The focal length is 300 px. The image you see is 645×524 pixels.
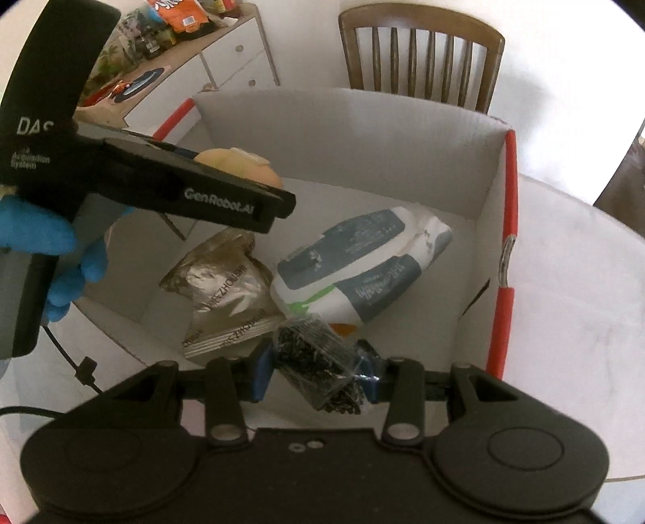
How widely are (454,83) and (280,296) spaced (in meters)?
0.87

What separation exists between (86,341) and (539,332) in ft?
1.49

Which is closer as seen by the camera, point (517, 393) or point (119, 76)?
point (517, 393)

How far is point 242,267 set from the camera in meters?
0.23

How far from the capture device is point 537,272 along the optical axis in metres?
0.22

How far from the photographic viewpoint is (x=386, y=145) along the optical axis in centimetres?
21.6

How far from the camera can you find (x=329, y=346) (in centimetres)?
11.7

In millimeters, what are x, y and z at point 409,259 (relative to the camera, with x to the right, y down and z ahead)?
(56, -9, 172)

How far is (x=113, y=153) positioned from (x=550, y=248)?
0.33 meters

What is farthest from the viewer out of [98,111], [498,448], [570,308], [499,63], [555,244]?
[499,63]

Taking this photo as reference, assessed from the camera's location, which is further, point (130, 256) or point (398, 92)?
point (398, 92)

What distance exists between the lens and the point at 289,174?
296 millimetres

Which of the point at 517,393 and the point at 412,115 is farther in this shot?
the point at 412,115

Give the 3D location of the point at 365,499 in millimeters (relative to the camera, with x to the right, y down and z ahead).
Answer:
(8, 37, 39)

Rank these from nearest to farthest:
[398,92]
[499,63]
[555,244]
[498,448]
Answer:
[498,448]
[555,244]
[499,63]
[398,92]

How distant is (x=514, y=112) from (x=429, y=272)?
2.877 ft

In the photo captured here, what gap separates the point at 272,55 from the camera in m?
0.84

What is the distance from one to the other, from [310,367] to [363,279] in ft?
0.24

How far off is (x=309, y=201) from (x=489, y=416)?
0.26 metres

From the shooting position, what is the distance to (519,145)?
31.08 inches

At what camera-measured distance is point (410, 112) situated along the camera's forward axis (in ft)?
0.59

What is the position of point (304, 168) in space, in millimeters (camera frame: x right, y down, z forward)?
(-11, -103, 279)

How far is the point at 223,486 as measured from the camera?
41 millimetres
